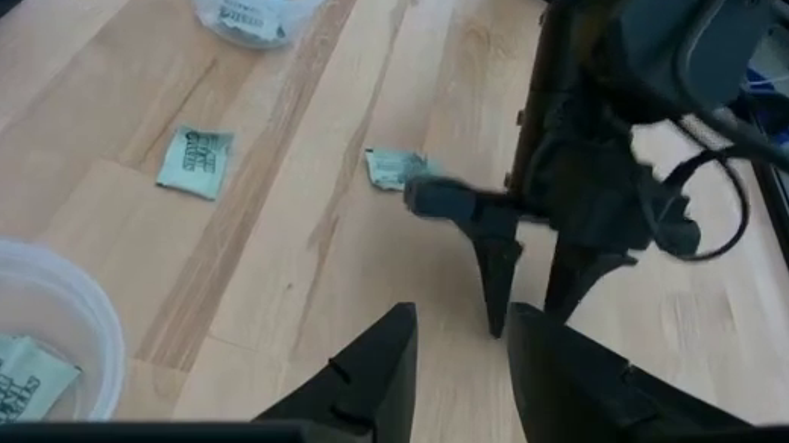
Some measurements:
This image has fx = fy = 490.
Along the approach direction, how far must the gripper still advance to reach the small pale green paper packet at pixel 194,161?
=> 20.0 cm.
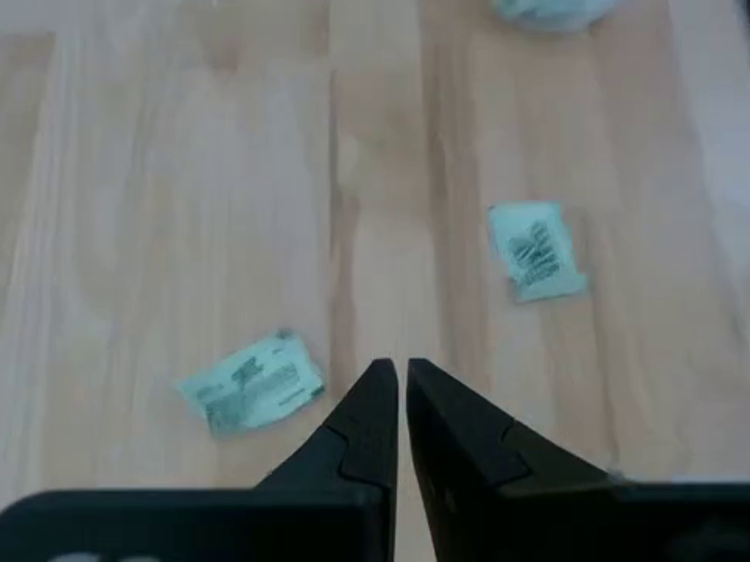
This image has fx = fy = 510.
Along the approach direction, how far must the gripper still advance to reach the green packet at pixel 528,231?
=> 13.1 cm.
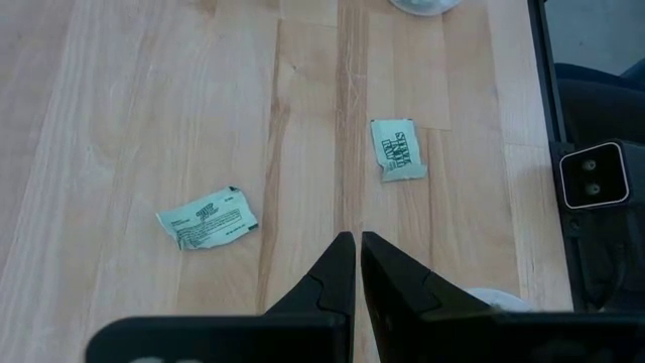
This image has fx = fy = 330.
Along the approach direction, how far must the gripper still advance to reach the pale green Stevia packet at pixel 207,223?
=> 8.6 cm.
